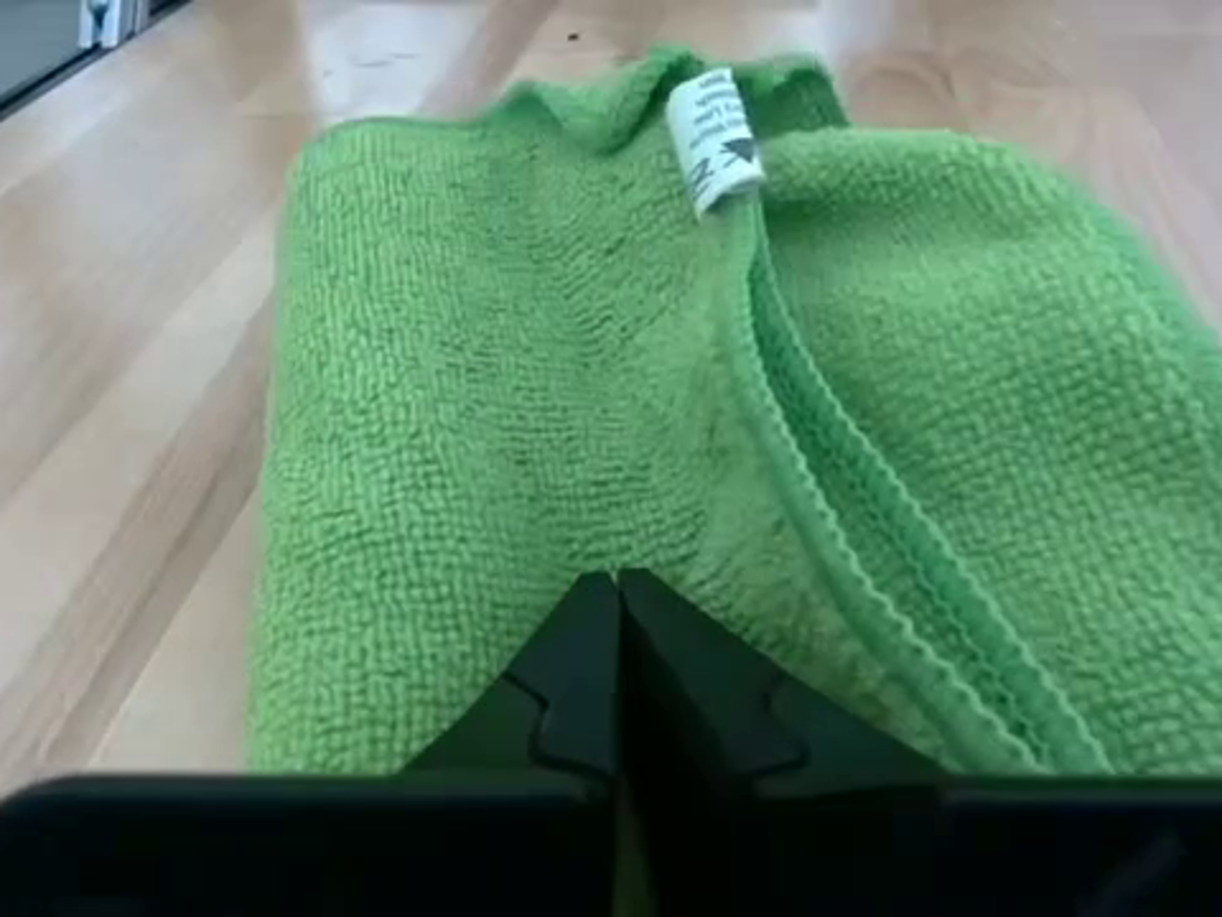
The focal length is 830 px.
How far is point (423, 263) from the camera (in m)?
0.151
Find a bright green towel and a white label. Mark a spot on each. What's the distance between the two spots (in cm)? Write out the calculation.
Bright green towel: pixel (869, 403), depth: about 11.7 cm
White label: pixel (716, 149), depth: about 13.7 cm
Difference in the image plane: about 4.7 cm
Depth difference = 13.7 - 11.7 = 2.0 cm
Distance = sqrt(difference in the image plane^2 + depth difference^2) = sqrt(4.7^2 + 2.0^2) = 5.1 cm
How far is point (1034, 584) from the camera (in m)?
0.102
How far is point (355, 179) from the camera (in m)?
0.163
